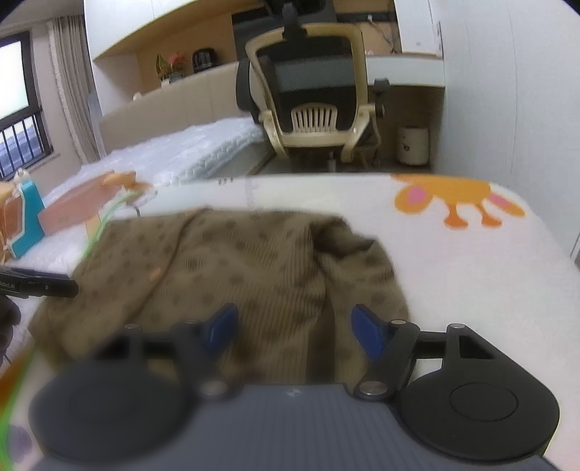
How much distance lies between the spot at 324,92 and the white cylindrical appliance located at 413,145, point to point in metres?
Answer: About 0.934 m.
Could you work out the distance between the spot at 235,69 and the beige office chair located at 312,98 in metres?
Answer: About 0.565 m.
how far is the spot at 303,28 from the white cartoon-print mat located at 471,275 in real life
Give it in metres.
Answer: About 0.947 m.
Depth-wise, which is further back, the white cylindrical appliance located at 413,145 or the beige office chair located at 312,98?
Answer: The white cylindrical appliance.
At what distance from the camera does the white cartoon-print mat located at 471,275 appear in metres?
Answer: About 0.201 m.
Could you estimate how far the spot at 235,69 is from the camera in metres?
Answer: About 1.202 m.
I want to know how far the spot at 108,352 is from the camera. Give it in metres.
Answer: About 0.068 m.
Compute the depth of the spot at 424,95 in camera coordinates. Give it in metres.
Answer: About 1.434 m.
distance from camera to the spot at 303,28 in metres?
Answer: About 0.715 m.
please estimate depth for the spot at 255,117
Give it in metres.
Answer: About 1.081 m.
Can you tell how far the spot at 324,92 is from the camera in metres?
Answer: About 0.955 m.
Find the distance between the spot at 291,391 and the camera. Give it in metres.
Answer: About 0.053 m.
